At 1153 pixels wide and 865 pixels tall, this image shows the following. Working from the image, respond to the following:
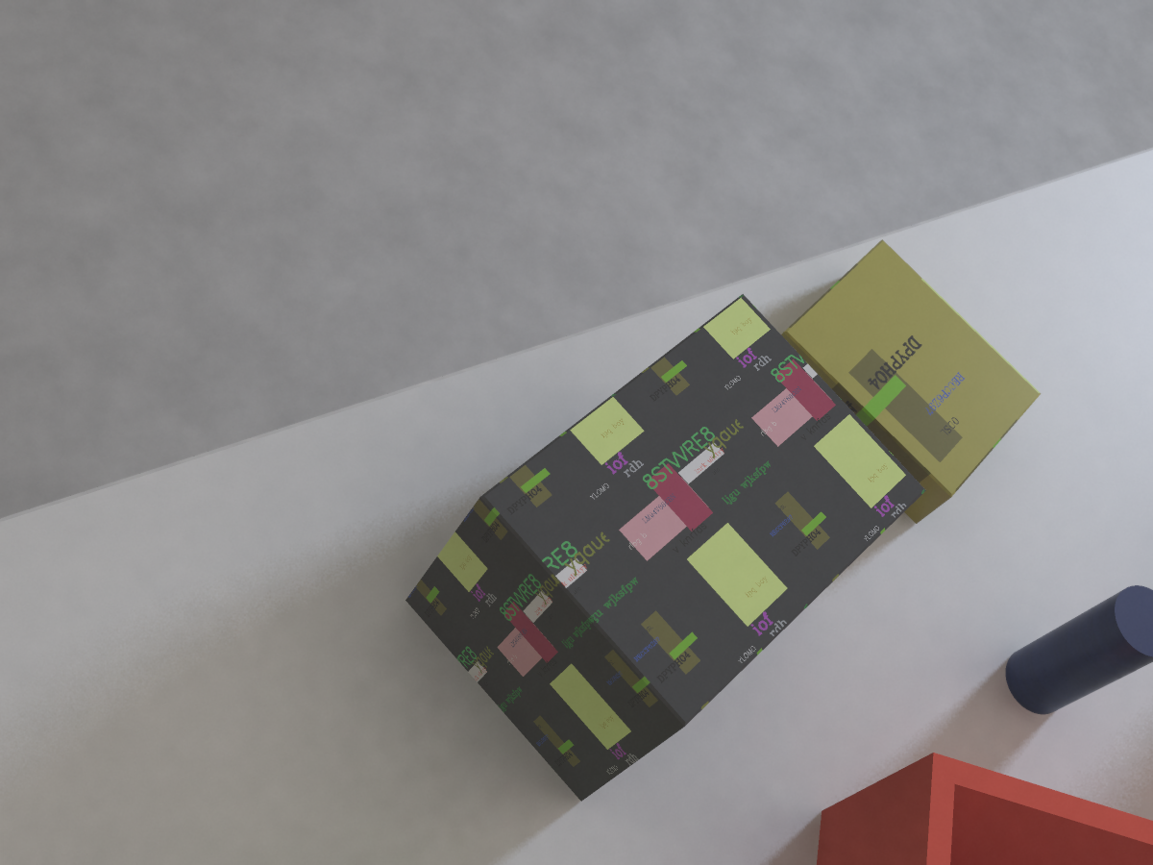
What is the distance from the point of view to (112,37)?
5.016 ft

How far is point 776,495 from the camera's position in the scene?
0.52 m

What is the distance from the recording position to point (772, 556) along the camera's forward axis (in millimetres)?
506

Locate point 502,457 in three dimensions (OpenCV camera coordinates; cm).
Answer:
(-2.7, 0.9, 59.2)

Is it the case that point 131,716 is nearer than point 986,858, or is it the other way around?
point 131,716

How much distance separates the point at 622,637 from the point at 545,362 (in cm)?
16.7

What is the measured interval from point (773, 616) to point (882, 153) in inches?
54.92

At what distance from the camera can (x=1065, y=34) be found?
6.613 feet

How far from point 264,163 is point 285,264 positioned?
110 mm

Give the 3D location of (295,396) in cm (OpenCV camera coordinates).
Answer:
(-24.6, -3.1, 142.9)

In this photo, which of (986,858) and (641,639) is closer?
(641,639)

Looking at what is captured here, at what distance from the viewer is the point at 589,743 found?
0.52m

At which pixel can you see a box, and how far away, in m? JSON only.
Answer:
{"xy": [660, 546], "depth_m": 0.494}

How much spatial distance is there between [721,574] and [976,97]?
153.6 cm

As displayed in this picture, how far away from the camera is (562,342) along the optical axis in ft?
2.04

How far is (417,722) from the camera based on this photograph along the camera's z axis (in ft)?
1.76

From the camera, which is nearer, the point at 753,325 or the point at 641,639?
the point at 641,639

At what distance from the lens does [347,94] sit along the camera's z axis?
5.230 feet
